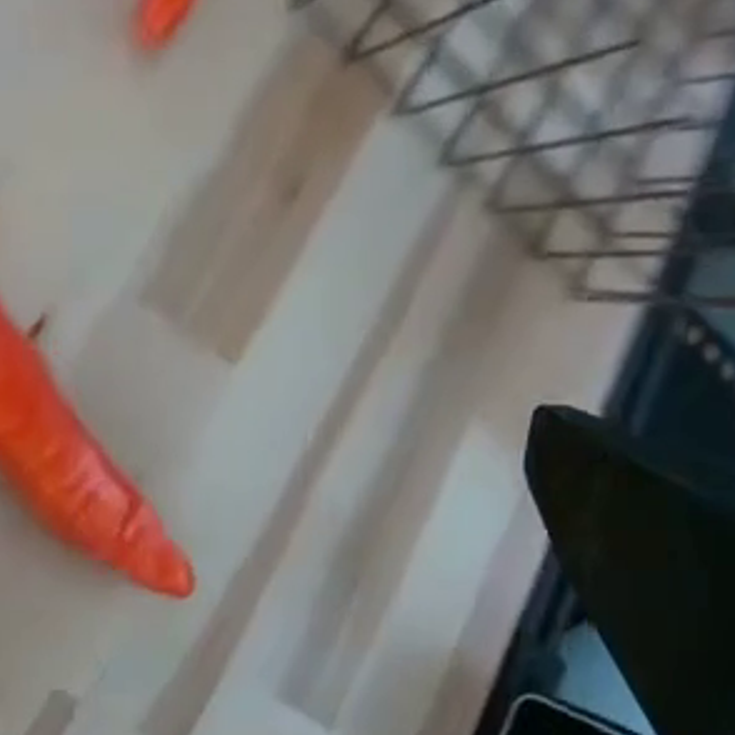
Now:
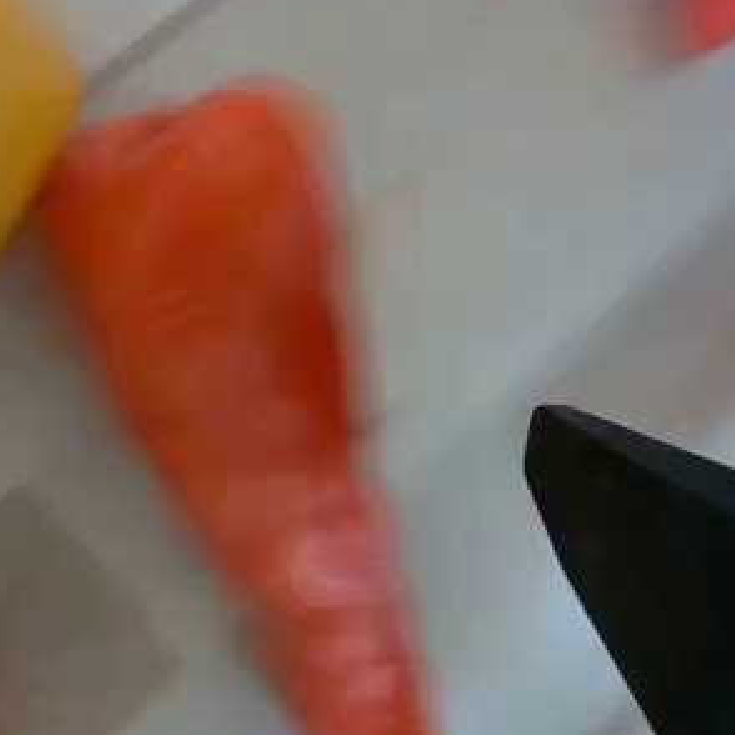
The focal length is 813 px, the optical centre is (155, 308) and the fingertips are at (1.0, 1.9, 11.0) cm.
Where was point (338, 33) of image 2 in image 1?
out of view
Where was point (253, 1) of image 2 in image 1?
out of view
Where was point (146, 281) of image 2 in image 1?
out of view
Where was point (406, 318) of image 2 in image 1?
[36, 255]
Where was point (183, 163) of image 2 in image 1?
out of view
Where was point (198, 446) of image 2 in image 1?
out of view
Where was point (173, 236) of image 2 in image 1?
out of view
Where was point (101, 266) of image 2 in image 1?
out of view
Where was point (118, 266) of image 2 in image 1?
out of view
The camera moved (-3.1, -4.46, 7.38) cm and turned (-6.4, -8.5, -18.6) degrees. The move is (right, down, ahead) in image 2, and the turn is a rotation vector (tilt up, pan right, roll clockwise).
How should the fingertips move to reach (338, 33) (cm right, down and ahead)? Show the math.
In image 1: out of view, so can't triangulate
Depth ≈ 13.7 cm
Right of the camera = (x - centre x) × depth / focal length = (338 - 155) × 13.7 / 813 = 3.1 cm
Down from the camera = (y - centre y) × depth / focal length = (33 - 308) × 13.7 / 813 = -4.6 cm
From the fingertips = (right, down, depth) - fingertips = (3.1, -4.6, 13.7) - (1.0, 1.9, 11.0) = (2.1, -6.5, 2.7) cm
Between the fingers? no
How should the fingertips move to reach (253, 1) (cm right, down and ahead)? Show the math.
In image 1: out of view, so can't triangulate
Depth ≈ 13.2 cm
Right of the camera = (x - centre x) × depth / focal length = (253 - 155) × 13.2 / 813 = 1.6 cm
Down from the camera = (y - centre y) × depth / focal length = (1 - 308) × 13.2 / 813 = -5.0 cm
From the fingertips = (right, down, depth) - fingertips = (1.6, -5.0, 13.2) - (1.0, 1.9, 11.0) = (0.6, -6.9, 2.2) cm
Between the fingers? no
